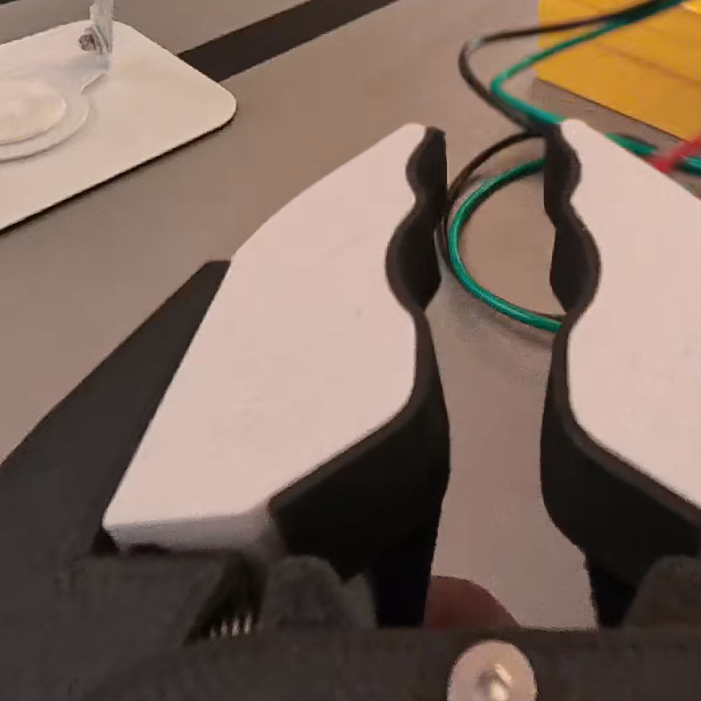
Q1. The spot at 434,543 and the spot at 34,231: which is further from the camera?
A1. spot at 34,231

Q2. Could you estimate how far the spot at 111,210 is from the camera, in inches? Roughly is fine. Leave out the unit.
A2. 17

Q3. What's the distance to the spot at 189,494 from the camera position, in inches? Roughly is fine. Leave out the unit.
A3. 3

